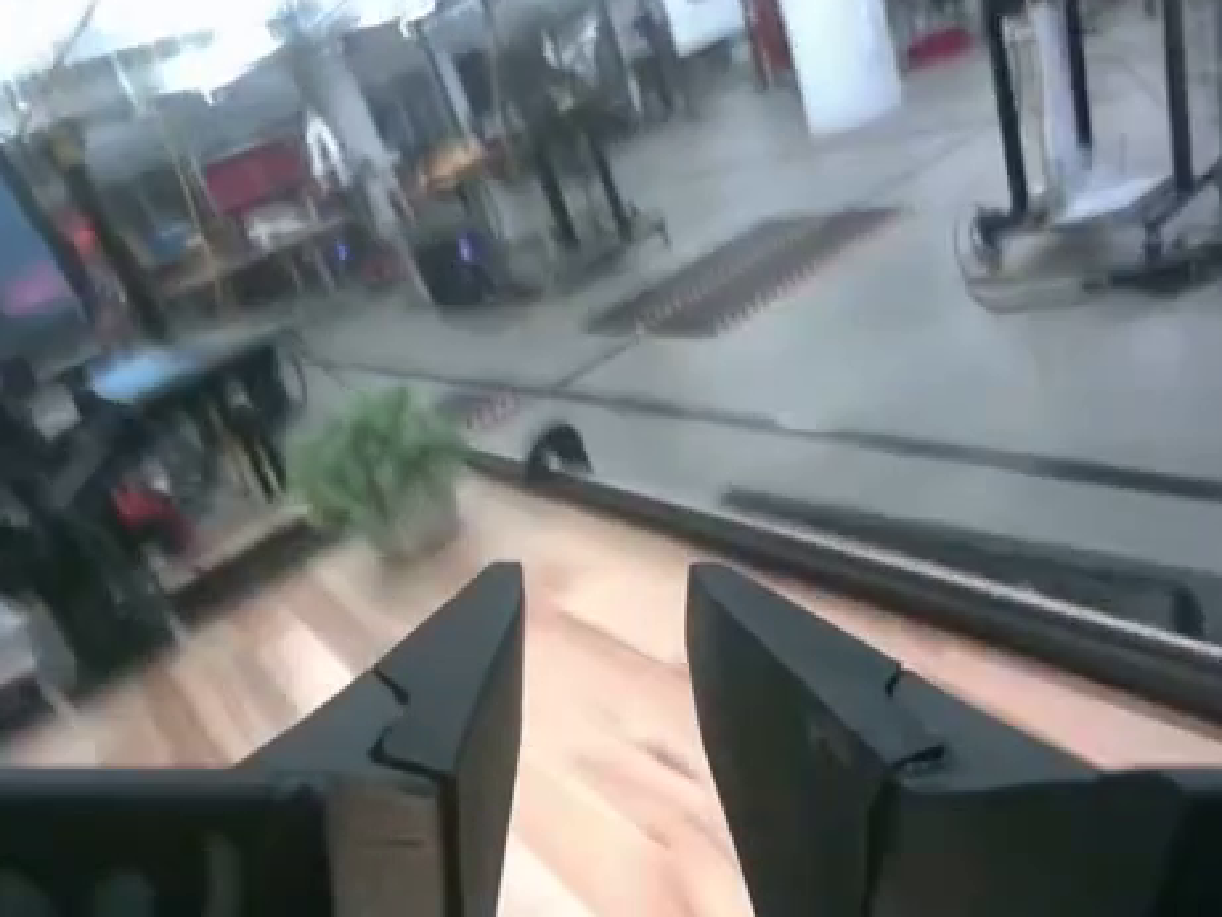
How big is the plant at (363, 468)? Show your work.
Real size ≈ 13.1 cm
Endpoints: (306, 502), (446, 421)
Size in the image = √((446 - 306)² + (502 - 421)²) = 162 px
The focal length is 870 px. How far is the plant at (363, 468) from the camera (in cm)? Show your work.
Distance from the camera = focal length × real size / size in the image = 870 × 13.1 / 162 = 70.4 cm
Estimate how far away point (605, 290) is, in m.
4.089
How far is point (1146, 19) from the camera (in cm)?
316.9
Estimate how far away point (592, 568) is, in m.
0.598
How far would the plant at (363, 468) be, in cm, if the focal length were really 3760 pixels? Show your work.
Distance from the camera = focal length × real size / size in the image = 3760 × 13.1 / 162 = 304.0 cm
